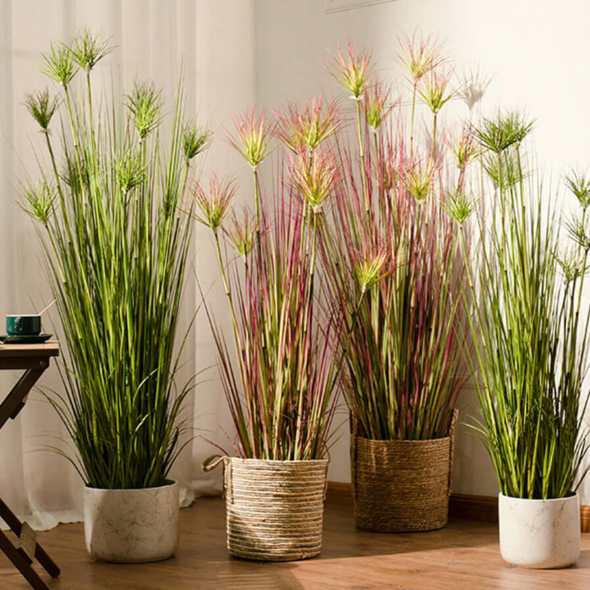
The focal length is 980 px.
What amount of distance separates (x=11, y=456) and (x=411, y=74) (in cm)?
195

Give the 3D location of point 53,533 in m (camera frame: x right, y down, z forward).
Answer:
(-0.79, 0.78, 3.23)

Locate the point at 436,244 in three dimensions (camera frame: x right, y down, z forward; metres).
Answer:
(0.49, -0.17, 3.38)

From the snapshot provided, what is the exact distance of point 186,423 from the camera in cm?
379

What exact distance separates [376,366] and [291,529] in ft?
2.18

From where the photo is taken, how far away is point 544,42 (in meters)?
3.33

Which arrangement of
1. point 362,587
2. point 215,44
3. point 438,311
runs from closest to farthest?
point 362,587, point 438,311, point 215,44

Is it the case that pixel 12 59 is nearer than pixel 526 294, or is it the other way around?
pixel 526 294

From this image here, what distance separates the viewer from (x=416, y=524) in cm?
324

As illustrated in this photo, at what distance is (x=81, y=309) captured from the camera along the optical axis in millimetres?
2795

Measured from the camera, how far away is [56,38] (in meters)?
3.43

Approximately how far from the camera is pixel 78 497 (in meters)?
3.48

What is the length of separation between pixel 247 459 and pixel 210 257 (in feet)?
4.16

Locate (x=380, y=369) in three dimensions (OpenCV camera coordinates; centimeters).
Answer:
(28, 24, 326)

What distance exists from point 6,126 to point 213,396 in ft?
4.39

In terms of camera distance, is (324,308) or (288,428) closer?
(288,428)

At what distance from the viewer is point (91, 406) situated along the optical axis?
279cm

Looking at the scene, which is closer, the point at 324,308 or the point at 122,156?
the point at 122,156

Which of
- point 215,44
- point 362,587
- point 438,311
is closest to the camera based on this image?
point 362,587

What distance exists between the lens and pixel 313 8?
3908mm

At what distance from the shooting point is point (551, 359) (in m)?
2.75

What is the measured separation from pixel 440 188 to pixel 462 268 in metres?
0.30

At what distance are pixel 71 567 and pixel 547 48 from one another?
2253mm
